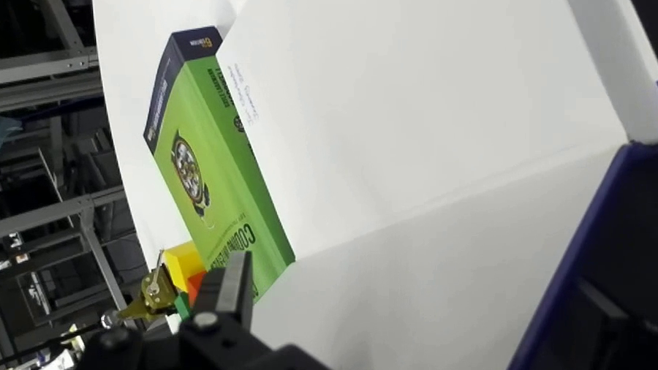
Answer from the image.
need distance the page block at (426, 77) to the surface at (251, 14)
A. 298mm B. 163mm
B.
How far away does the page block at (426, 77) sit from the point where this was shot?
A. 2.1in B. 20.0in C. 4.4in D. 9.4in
D.
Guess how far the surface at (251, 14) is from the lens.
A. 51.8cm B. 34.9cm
B.
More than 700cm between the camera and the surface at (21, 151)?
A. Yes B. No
B.
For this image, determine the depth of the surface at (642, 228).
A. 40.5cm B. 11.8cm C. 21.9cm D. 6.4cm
C.
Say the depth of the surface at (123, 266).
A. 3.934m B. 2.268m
A.
